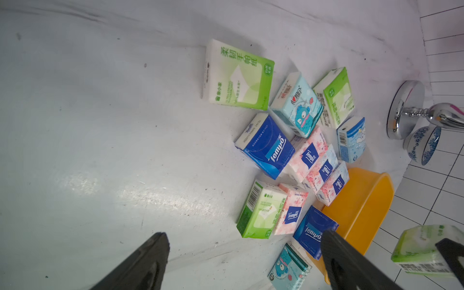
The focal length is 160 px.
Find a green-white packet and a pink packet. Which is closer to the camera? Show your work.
Green-white packet: at (416, 255), depth ≈ 20.3 cm
Pink packet: at (311, 147), depth ≈ 24.4 cm
Compare the depths: 20.3 < 24.4
Answer: green-white packet
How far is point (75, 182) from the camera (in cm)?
14.1
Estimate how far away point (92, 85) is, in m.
0.13
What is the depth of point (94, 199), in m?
0.15
